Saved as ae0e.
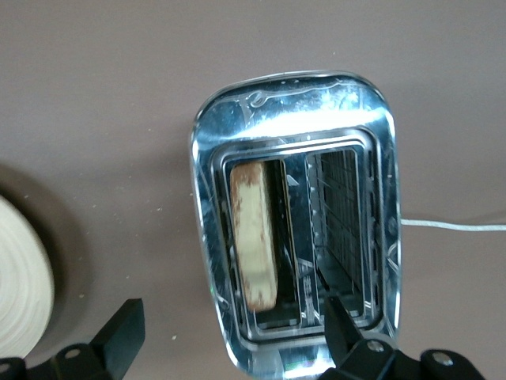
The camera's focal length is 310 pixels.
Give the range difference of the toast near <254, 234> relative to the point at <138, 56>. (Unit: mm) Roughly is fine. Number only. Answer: -136
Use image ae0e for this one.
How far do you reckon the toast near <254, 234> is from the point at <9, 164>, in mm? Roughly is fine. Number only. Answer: 358
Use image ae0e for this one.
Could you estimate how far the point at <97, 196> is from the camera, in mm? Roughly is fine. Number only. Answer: 400
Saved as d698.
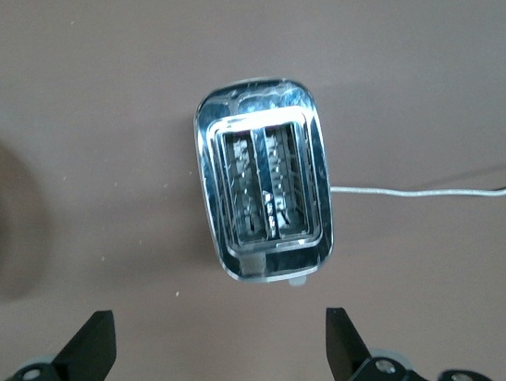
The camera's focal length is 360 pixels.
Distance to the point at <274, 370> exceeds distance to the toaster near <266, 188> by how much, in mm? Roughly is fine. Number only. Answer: 227
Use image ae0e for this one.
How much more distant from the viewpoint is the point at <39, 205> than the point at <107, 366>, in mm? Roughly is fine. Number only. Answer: 287
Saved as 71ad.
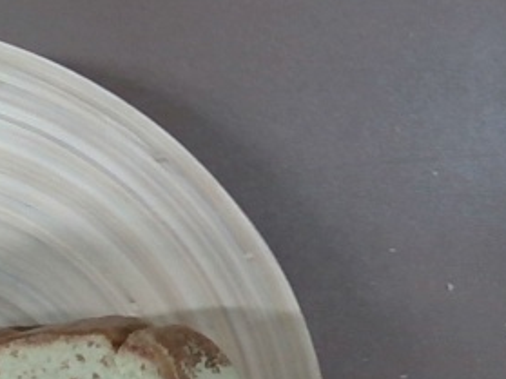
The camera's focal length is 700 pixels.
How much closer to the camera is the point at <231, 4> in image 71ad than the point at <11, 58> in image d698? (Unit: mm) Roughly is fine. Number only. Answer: 302
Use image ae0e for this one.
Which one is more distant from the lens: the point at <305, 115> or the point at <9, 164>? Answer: point at <9, 164>
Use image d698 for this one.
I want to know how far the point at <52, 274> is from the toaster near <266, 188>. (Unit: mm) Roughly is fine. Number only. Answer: 440
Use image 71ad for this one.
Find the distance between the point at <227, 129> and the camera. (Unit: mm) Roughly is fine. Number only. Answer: 271
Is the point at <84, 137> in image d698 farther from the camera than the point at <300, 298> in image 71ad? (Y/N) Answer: Y
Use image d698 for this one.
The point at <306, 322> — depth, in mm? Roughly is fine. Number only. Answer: 654
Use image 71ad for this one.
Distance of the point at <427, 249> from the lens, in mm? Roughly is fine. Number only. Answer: 270
